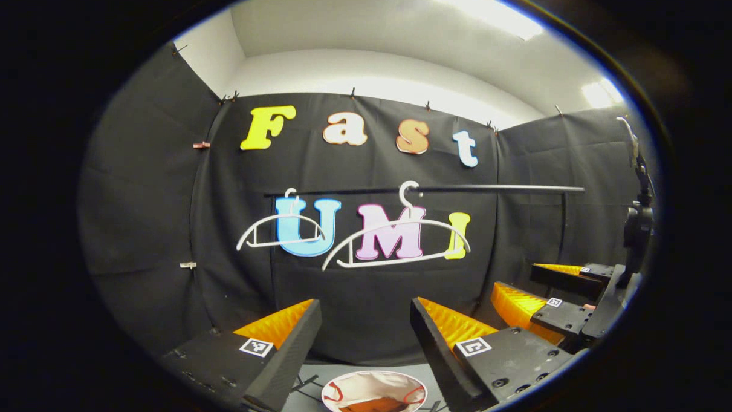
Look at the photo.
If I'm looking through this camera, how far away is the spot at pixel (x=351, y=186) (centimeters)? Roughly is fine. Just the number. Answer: 97
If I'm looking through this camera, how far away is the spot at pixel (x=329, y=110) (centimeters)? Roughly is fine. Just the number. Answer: 98
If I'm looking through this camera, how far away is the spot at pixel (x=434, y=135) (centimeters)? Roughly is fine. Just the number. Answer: 109
